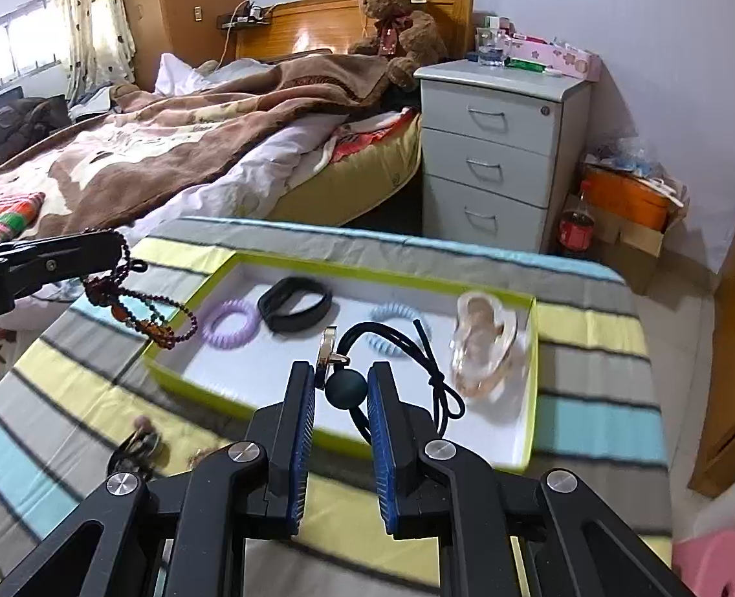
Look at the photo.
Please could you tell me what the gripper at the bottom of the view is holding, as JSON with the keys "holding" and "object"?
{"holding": true, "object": "black hair tie with a dark ball and a gold-coloured piece"}
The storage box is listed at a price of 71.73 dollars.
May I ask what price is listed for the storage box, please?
71.73 dollars
How far off is the dark ball located at [347, 386] from whoever took this picture? Tell me briefly.
0.116 m from the camera.
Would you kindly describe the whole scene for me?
This is a bedroom with an unmade bed and a grey three-drawer cabinet behind a table with a striped cloth. On the table is a shallow white box with a green rim, containing a few bands and a clear, shiny object. Dark gripper jaws reach in from the bottom of the view, and part of another dark arm with beaded strands is visible on the left.
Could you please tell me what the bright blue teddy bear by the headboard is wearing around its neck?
The bear is brown; it wears a red bow.
